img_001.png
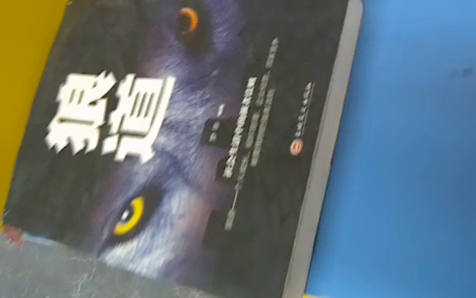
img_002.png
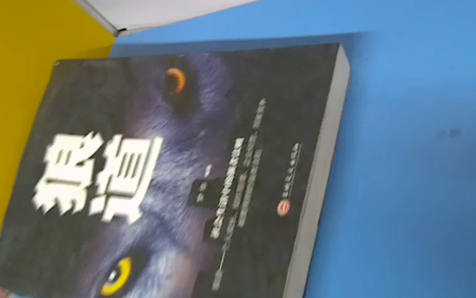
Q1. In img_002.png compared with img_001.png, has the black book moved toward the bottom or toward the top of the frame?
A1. toward the bottom

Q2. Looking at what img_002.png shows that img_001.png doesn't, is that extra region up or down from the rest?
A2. up

